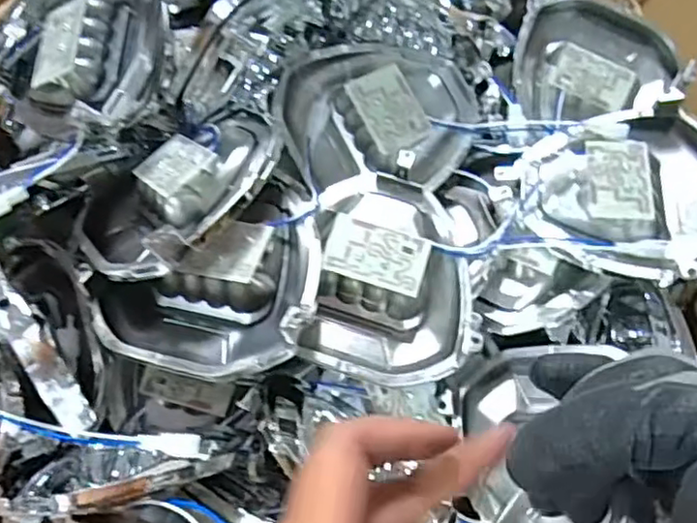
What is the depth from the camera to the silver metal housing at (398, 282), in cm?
38.9
